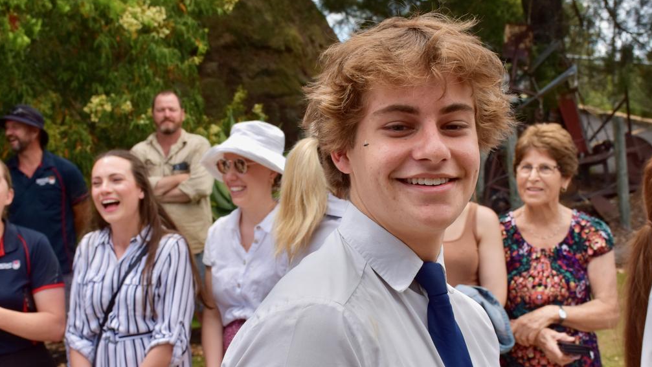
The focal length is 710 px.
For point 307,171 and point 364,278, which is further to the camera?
point 307,171

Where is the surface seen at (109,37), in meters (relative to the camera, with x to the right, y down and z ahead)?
(-2.25, -1.52, 7.36)

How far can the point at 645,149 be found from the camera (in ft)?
45.0

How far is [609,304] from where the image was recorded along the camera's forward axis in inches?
134

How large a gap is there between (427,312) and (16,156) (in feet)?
16.6

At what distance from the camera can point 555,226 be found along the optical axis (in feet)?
11.6

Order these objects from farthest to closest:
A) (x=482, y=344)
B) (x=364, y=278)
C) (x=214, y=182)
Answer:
(x=214, y=182), (x=482, y=344), (x=364, y=278)

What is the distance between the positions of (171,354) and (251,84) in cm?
962

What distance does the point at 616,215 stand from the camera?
1221 cm

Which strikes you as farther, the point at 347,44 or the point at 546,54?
the point at 546,54

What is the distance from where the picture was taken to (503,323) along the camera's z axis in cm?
287

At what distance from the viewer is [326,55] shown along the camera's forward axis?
1.68 m

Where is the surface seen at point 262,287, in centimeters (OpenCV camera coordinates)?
(-29, 48, 330)

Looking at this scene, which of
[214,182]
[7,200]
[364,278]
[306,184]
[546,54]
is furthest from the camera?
[546,54]

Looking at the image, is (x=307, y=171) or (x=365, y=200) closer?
(x=365, y=200)

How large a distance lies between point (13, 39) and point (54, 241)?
2.03 metres

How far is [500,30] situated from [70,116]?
23.2 ft

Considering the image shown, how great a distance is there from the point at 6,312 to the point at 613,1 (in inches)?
423

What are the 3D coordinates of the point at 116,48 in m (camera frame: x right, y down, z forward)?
(-2.27, -1.46, 7.72)

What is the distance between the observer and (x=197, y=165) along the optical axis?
20.0ft

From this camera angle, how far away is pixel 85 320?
11.1ft

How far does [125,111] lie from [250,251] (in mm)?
4391

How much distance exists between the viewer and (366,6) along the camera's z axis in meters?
11.1
